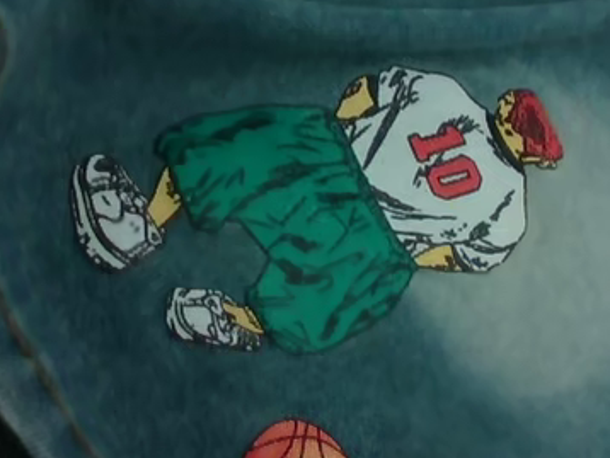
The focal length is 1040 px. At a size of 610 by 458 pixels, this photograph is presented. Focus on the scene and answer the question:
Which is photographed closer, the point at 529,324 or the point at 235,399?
the point at 235,399

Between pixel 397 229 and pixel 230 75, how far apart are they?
0.188 ft

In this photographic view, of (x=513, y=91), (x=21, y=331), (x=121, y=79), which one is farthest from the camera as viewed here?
(x=513, y=91)

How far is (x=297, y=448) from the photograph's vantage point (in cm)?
21.9

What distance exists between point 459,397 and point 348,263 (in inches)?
1.68

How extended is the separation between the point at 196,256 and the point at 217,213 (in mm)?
12

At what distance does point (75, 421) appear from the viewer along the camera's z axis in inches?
7.50

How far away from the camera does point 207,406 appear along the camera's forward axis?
20.9cm

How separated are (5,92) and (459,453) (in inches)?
5.20

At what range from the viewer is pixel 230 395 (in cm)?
21.4

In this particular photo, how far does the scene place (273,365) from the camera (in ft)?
0.731

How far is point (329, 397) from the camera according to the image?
229 mm

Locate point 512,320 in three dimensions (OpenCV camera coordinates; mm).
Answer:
(54, 24, 274)

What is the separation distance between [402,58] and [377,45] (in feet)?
0.054

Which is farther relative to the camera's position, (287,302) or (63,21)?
(287,302)

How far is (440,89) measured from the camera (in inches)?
11.48

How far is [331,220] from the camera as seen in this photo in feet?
0.815

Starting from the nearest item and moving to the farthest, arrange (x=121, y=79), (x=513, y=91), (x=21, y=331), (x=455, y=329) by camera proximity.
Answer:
1. (x=21, y=331)
2. (x=121, y=79)
3. (x=455, y=329)
4. (x=513, y=91)

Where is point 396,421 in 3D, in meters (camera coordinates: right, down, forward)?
(0.021, 0.044, 0.238)

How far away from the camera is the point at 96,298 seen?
0.203m

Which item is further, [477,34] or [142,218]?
[477,34]

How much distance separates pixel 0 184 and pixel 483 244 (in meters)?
0.134

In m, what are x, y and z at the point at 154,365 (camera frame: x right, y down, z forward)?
(-0.030, 0.027, 0.205)
